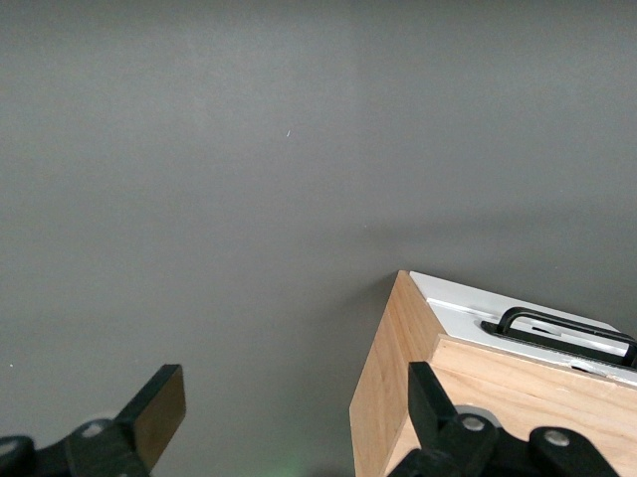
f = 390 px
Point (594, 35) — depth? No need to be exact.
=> 0.49 meters.
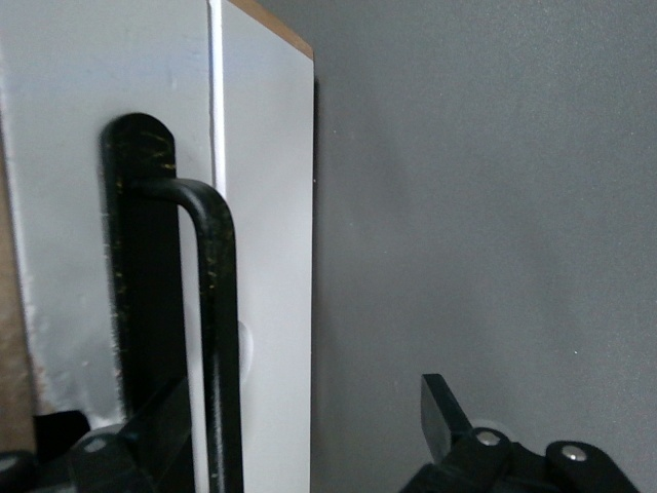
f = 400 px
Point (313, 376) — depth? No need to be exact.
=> 0.31 meters.
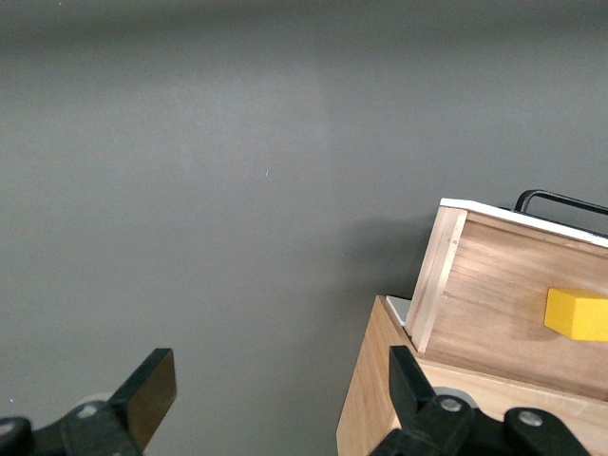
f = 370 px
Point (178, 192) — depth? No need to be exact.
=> 0.56 meters.
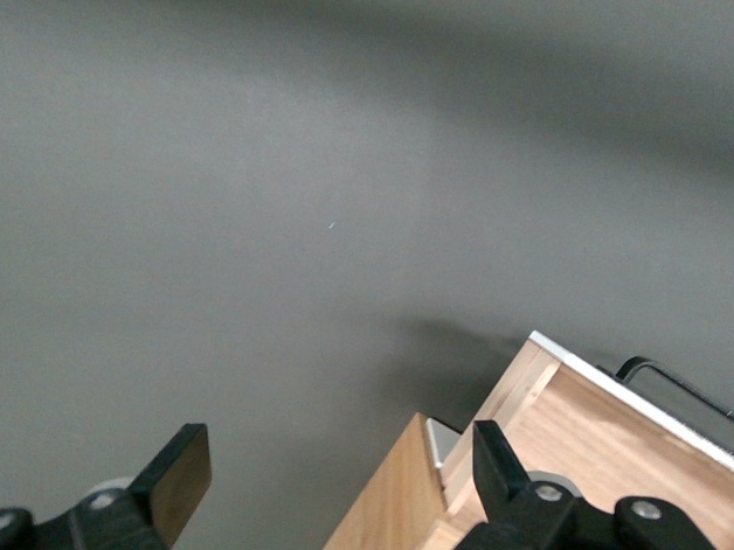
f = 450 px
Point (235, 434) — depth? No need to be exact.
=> 0.58 meters.
